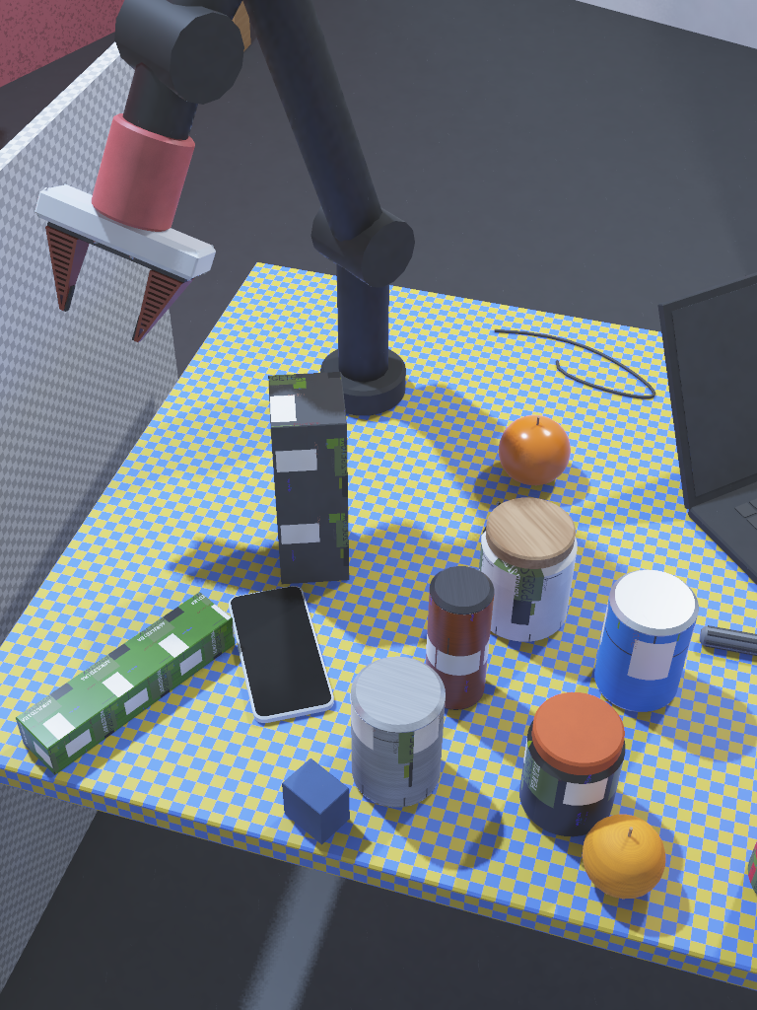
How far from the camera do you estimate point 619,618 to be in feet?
3.419

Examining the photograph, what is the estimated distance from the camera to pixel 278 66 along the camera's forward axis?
108.7 centimetres

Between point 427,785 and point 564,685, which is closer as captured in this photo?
point 427,785

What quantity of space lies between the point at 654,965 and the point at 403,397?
849 millimetres

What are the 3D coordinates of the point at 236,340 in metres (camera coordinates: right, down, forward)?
(-0.168, -0.194, 1.495)

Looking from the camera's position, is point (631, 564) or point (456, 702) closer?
point (456, 702)

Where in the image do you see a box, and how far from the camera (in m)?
(125,683), 1.077 m

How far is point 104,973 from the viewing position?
5.476 feet

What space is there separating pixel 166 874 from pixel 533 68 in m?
2.681

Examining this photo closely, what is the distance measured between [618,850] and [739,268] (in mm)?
2204

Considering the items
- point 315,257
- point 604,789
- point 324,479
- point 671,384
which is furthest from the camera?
point 315,257

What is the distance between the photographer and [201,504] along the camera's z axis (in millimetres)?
1292

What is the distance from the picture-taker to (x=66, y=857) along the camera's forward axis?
177.0cm

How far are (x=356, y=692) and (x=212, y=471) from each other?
1.383 ft

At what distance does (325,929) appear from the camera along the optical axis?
1.715m

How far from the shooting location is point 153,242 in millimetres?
1059

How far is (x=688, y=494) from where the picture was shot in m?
1.270

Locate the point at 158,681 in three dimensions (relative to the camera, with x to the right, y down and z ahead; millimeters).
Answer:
(-191, 153, 1095)
